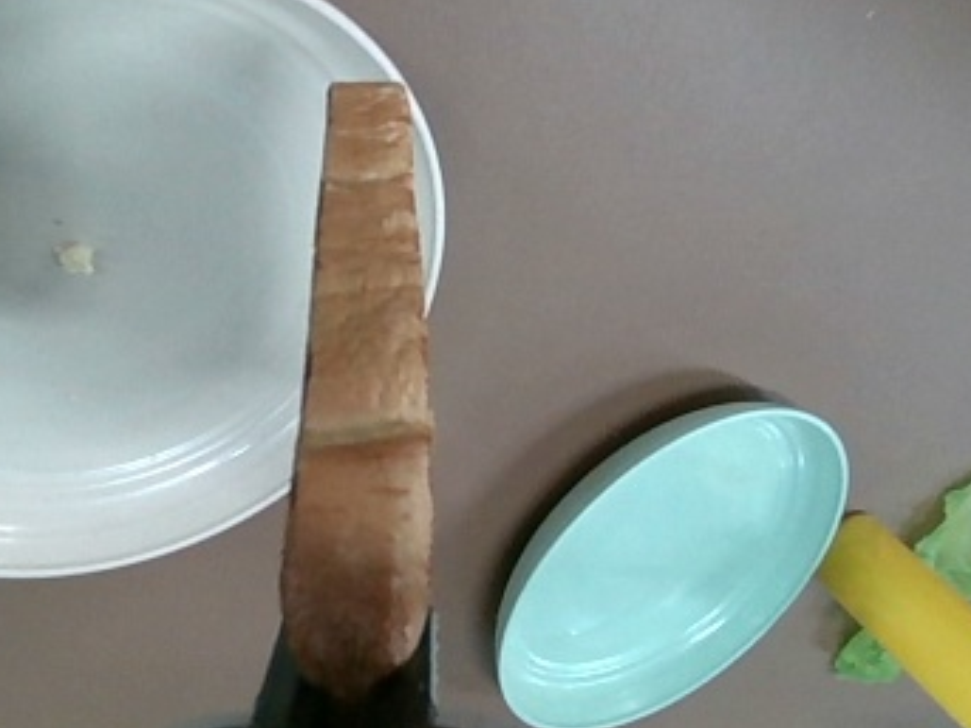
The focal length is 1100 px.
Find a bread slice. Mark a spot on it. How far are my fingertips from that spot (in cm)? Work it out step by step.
Where the fingertips would meet: pixel (353, 668), depth ≈ 16.4 cm
Bread slice: pixel (360, 511), depth ≈ 12.5 cm
Forward = object depth − fingertip depth = 12.5 − 16.4 = -3.9 cm
Right of the fingertips ≈ 0.3 cm
Down from the fingertips ≈ -3.3 cm
Total distance = √(forward² + right² + down²) = √((-3.9)² + 0.3² + (-3.3)²) = 5.1 cm
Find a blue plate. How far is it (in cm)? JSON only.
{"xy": [675, 553], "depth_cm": 56.0}
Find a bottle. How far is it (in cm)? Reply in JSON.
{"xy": [969, 667], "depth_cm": 55.1}
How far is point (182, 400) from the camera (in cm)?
35.5
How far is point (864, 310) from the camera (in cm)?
53.4
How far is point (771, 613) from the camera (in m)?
0.605
